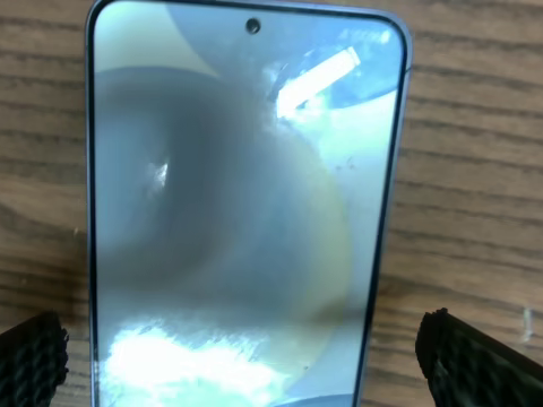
Work out how the tool tip must move in its own frame to touch the phone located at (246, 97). Report lengths in cm. Round it.
=> Right: 0 cm, up: 6 cm, forward: 2 cm
